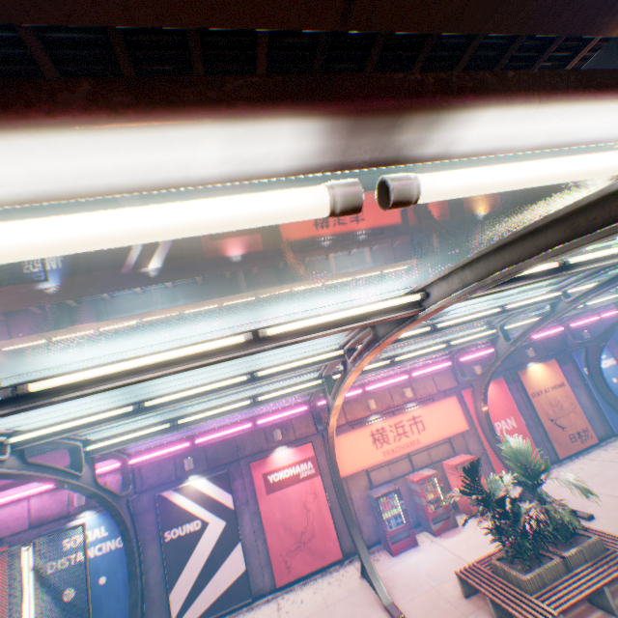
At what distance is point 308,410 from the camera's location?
41.8 ft

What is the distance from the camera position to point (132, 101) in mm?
545

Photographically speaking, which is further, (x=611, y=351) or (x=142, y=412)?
(x=611, y=351)

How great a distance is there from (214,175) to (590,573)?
36.9 ft

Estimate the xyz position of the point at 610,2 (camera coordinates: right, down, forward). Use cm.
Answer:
(840, -853, 860)

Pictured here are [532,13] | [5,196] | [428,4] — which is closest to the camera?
[5,196]

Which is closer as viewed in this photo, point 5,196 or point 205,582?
point 5,196

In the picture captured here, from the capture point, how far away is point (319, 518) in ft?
40.1

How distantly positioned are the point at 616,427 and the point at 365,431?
44.8 ft

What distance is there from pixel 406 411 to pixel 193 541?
32.4 ft

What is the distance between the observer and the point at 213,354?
362cm

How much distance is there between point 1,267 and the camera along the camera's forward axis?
12.8m

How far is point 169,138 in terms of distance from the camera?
580 mm

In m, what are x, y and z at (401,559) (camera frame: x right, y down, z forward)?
(3.30, 8.97, 11.06)

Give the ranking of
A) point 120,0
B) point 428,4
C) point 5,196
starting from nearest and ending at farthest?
point 5,196 → point 120,0 → point 428,4

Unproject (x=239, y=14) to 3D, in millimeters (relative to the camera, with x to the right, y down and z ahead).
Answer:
(-1443, -6164, 6457)

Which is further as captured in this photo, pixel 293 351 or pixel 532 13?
pixel 293 351

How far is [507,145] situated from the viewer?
2.96ft

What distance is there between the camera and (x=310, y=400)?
42.7ft

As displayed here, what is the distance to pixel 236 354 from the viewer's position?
11.8ft

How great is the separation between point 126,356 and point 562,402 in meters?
36.8

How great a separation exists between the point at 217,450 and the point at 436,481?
9003 millimetres

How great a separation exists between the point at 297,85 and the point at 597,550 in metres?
11.9
